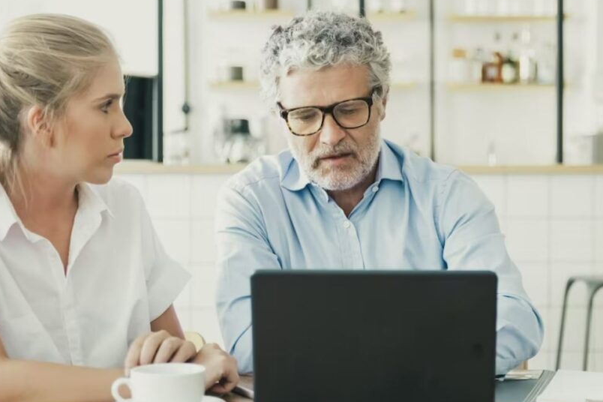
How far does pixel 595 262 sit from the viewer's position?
366 cm

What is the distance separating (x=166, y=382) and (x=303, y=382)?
0.15 meters

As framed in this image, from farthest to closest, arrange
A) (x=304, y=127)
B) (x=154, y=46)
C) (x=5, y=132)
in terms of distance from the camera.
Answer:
(x=154, y=46) → (x=304, y=127) → (x=5, y=132)

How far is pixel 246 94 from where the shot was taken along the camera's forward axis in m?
5.96

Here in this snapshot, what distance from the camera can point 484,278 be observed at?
951 mm

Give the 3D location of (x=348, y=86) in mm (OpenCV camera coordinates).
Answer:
(84, -206, 1664)

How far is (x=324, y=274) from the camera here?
0.95 meters

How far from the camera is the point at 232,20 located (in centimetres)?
599

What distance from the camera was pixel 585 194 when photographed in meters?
3.63

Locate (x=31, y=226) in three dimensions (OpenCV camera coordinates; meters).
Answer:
(-0.41, 0.04, 1.40)

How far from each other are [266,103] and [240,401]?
0.75 metres

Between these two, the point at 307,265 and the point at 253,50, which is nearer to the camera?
the point at 307,265

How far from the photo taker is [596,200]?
3.64 meters

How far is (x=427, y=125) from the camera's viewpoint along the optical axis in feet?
19.9

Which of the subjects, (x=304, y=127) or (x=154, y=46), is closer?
(x=304, y=127)

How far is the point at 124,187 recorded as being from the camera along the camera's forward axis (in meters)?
1.57

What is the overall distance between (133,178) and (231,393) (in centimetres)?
241

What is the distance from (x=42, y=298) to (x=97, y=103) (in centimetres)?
30

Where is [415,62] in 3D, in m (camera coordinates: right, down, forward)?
(0.75, -0.90, 6.05)

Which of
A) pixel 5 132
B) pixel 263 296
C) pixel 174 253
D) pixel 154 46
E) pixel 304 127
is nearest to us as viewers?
pixel 263 296

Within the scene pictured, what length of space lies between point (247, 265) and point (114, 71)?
403 millimetres

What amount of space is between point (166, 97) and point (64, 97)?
15.0ft

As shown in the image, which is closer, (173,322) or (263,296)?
(263,296)
